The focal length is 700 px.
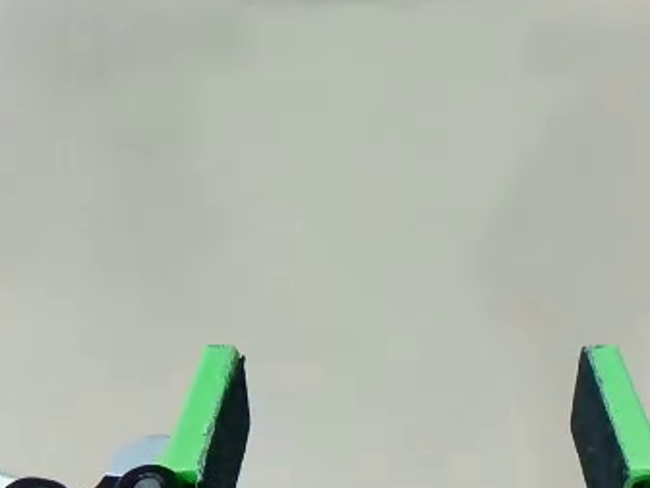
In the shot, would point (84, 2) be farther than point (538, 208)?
Yes

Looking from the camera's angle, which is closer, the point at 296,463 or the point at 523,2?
the point at 523,2

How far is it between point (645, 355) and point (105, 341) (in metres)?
0.36

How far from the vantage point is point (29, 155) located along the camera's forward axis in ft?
1.53

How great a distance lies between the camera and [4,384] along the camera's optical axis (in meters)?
0.49

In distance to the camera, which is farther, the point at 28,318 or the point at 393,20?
the point at 28,318

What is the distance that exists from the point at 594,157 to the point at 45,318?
15.21 inches

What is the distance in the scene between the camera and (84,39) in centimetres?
45.2

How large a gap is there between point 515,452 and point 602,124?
213mm

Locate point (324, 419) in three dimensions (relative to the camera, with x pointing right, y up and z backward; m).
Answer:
(-0.002, -0.113, -0.445)

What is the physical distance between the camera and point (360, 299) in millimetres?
434

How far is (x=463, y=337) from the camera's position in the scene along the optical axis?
0.42 meters

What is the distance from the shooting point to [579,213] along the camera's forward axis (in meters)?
0.41

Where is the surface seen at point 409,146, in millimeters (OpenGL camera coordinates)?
(51, 59, -420)

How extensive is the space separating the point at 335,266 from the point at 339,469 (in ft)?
0.44

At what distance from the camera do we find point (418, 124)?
418 mm

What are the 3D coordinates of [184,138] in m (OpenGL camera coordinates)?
(-0.091, 0.067, -0.445)

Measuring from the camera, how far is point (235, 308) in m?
0.45

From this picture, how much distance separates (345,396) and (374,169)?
5.68 inches

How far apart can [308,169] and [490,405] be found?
187 mm

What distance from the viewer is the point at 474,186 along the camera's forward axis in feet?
1.36
